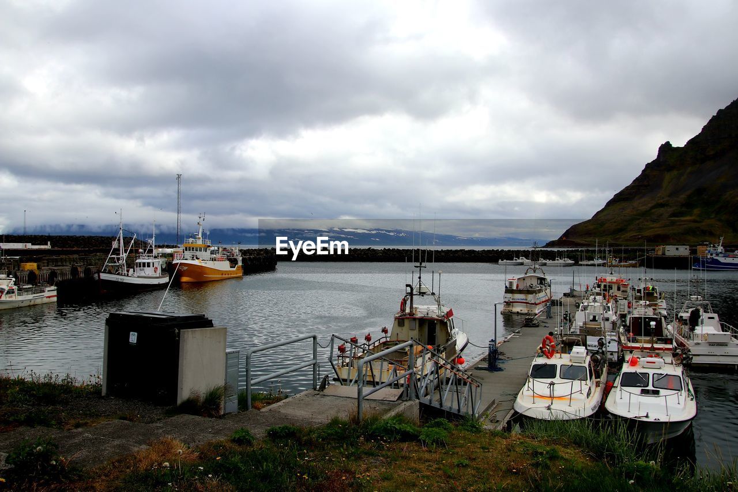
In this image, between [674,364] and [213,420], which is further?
[674,364]

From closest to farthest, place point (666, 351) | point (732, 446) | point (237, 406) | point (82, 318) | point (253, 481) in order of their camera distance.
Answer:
point (253, 481) → point (237, 406) → point (732, 446) → point (666, 351) → point (82, 318)

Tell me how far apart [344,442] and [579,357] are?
46.2 feet

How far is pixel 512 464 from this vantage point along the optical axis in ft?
25.0

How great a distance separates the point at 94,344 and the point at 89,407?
87.4 ft

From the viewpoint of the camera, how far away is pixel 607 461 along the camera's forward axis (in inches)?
331

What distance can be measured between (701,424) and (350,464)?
18243 mm

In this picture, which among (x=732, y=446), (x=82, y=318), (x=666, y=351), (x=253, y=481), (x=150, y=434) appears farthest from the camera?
(x=82, y=318)

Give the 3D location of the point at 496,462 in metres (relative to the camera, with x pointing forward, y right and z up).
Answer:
(7.68, 1.78, -3.03)

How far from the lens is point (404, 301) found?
2612 cm

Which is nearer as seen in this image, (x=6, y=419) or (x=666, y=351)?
(x=6, y=419)

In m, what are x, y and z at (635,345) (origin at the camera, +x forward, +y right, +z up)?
(24.77, 12.01, -4.51)

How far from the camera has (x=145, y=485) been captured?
5961mm

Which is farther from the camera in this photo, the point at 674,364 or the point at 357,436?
the point at 674,364

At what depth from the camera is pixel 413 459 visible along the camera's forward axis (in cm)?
758

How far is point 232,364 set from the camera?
9.29 meters

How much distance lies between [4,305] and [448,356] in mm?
41308

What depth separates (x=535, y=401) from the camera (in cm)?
1742

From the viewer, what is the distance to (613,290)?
56406 millimetres

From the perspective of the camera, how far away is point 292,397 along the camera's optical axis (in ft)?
35.4

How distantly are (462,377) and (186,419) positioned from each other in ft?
28.1

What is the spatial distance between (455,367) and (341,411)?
17.8 feet

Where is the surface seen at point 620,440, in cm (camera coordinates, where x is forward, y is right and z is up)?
(1034, 472, -366)
